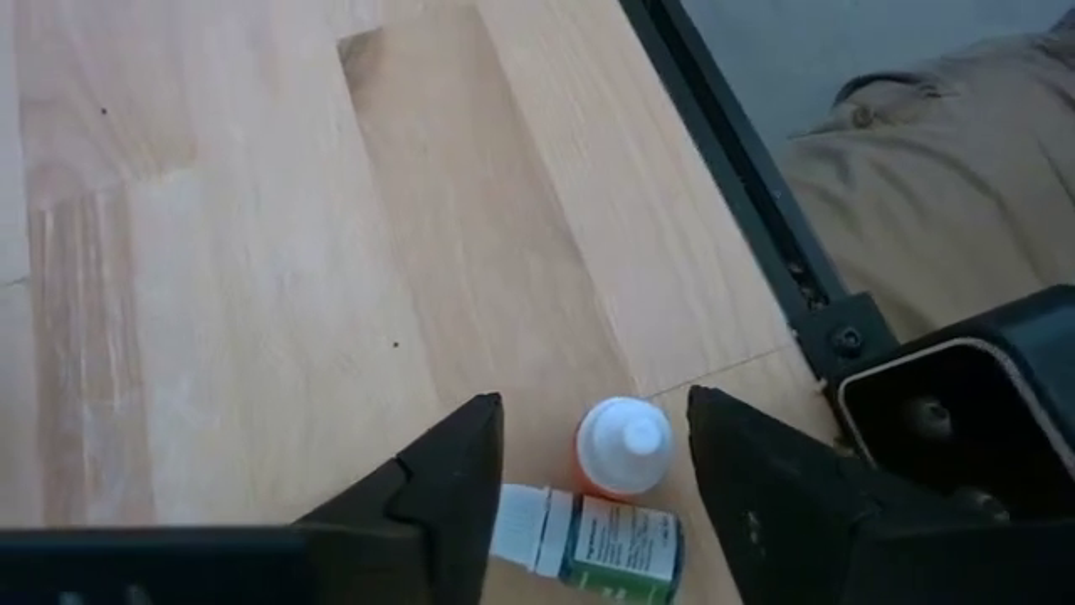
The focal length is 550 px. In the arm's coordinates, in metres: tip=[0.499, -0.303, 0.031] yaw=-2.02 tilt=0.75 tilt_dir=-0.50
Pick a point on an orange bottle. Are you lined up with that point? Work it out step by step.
Orange bottle: pixel (624, 447)
Going straight down, the gripper lands at: (580, 424)
Offset right in the image ≈ 0.003 m
Offset up in the image ≈ -0.011 m
Image right, in the arm's axes = (cos(yaw), sin(yaw)) = (cos(-2.02), sin(-2.02)) = (-0.434, -0.901)
Image up, in the arm's axes = (-sin(yaw), cos(yaw)) = (0.901, -0.434)
Move = offset right × image right + offset up × image up = 0.003 × (-0.434, -0.901) + (-0.011) × (0.901, -0.434) = (-0.011, 0.002) m
Target = tip + move = (0.499, -0.303) + (-0.011, 0.002) = (0.488, -0.301) m
Distance to move = √((-0.011)² + 0.002²) = 0.011 m
Lined up (within 0.02 m)? 0.011 < 0.02, so yes
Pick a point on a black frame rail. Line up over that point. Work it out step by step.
Black frame rail: pixel (739, 185)
Going straight down, the gripper lands at: (580, 424)
Offset right in the image ≈ 0.046 m
Offset up in the image ≈ 0.066 m
Image right, in the arm's axes = (cos(yaw), sin(yaw)) = (cos(-2.02), sin(-2.02)) = (-0.434, -0.901)
Image up, in the arm's axes = (-sin(yaw), cos(yaw)) = (0.901, -0.434)
Move = offset right × image right + offset up × image up = 0.046 × (-0.434, -0.901) + 0.066 × (0.901, -0.434) = (0.040, -0.070) m
Target = tip + move = (0.499, -0.303) + (0.040, -0.070) = (0.539, -0.373) m
Distance to move = √(0.040² + (-0.070)²) = 0.081 m
Lined up before moving (within 0.02 m)? 0.081 ≥ 0.02, so no
